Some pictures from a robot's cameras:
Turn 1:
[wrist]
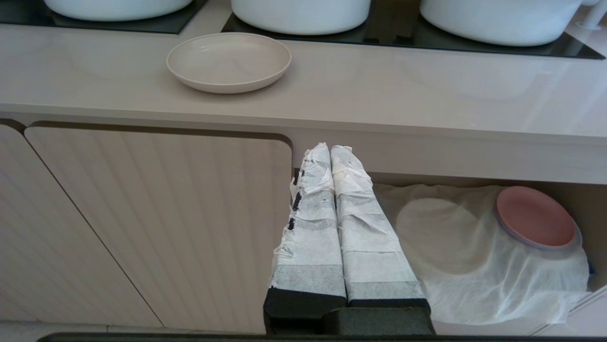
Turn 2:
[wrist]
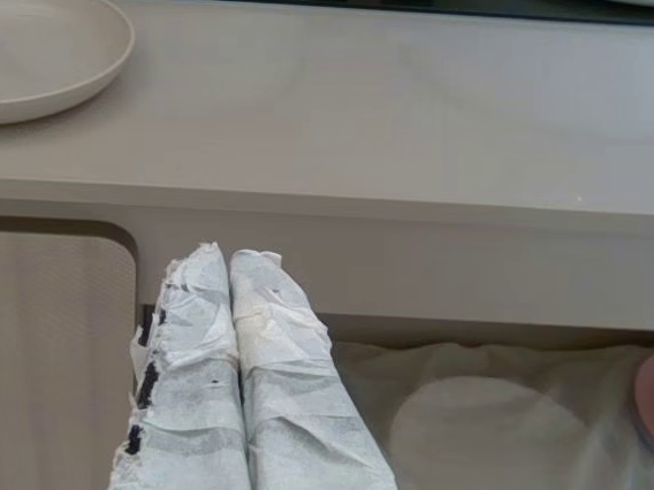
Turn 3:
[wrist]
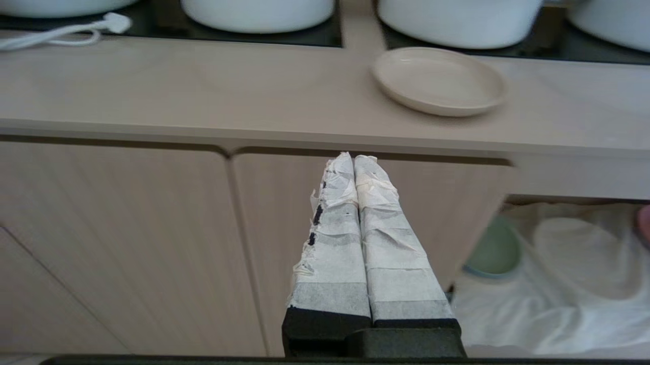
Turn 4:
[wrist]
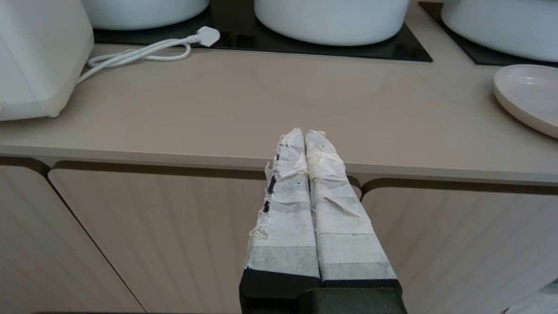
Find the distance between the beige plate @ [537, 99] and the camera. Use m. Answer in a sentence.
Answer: From the viewpoint of this photo, the beige plate @ [537, 99] is 0.468 meters away.
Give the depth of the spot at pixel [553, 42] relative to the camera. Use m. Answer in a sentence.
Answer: Measured from the camera, the spot at pixel [553, 42] is 0.536 meters away.
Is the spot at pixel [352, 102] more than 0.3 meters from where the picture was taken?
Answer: Yes
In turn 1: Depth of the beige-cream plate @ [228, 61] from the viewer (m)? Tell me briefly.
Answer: The beige-cream plate @ [228, 61] is at a depth of 0.536 meters.
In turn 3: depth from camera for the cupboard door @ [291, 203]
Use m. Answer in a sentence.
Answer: The distance between the lens and the cupboard door @ [291, 203] is 0.506 meters.
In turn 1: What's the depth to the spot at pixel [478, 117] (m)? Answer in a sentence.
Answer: Along the camera's viewing axis, the spot at pixel [478, 117] is 0.458 meters out.
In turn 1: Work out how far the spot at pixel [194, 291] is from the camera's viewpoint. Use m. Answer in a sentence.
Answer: The photo places the spot at pixel [194, 291] at a depth of 0.802 meters.
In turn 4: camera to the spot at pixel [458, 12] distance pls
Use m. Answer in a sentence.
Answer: Measured from the camera, the spot at pixel [458, 12] is 0.625 meters away.
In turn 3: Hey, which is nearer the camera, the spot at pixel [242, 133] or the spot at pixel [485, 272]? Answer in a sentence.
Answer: Between the spot at pixel [242, 133] and the spot at pixel [485, 272], the one more in the foreground is the spot at pixel [242, 133].
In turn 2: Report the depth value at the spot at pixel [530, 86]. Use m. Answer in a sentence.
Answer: Measured from the camera, the spot at pixel [530, 86] is 0.595 meters away.
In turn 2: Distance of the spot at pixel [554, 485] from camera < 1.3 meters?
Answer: Yes
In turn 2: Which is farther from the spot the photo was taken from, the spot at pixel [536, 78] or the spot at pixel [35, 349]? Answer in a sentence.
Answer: Of the two, the spot at pixel [536, 78] and the spot at pixel [35, 349], the farther is the spot at pixel [536, 78].
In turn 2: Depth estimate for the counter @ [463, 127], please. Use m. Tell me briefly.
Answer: The depth of the counter @ [463, 127] is 0.532 meters.
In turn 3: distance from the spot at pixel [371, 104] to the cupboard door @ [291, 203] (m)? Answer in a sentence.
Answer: Measured point to point, the spot at pixel [371, 104] and the cupboard door @ [291, 203] are 0.187 meters apart.
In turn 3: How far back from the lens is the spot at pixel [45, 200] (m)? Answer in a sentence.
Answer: The distance from the camera to the spot at pixel [45, 200] is 0.510 meters.
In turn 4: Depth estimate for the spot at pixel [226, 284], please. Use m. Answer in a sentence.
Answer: The camera depth at the spot at pixel [226, 284] is 0.600 meters.
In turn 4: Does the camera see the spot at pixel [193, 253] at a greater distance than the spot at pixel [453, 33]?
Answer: No
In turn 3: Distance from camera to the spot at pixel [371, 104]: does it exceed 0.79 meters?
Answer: No
